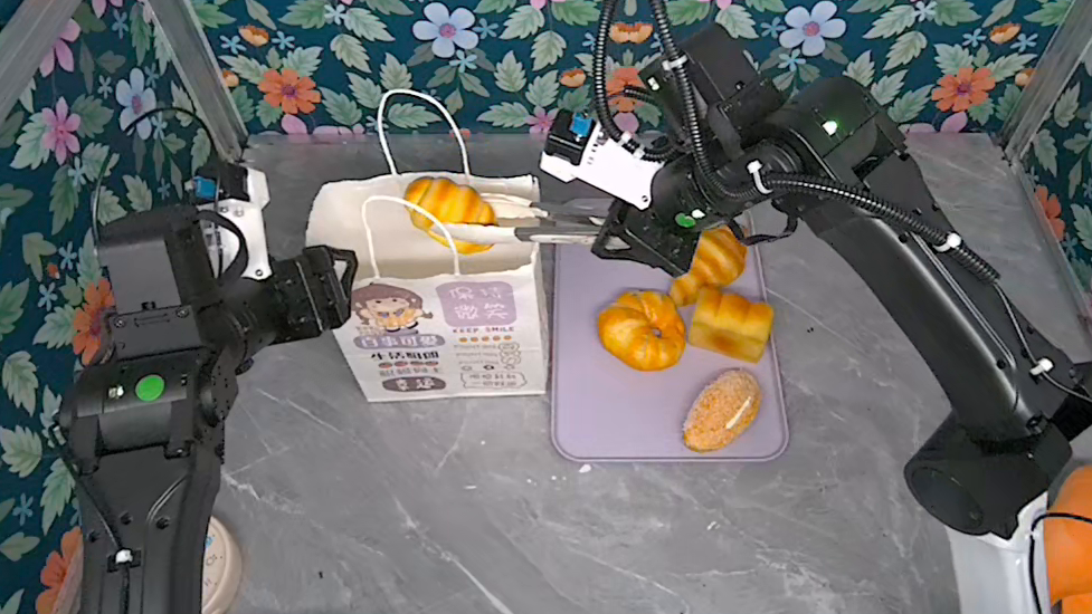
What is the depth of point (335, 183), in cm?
82.4
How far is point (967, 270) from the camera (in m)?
0.489
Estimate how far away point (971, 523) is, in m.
0.534
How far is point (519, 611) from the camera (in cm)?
82.8
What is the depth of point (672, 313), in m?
1.017
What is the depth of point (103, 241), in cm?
50.1
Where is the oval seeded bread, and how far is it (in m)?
(724, 408), 0.903 m
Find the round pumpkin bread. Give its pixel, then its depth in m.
(643, 329), 0.981 m
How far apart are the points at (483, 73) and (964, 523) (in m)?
0.855
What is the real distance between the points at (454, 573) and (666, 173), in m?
0.507
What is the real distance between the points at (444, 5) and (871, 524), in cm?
81.7
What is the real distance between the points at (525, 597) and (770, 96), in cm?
57.9
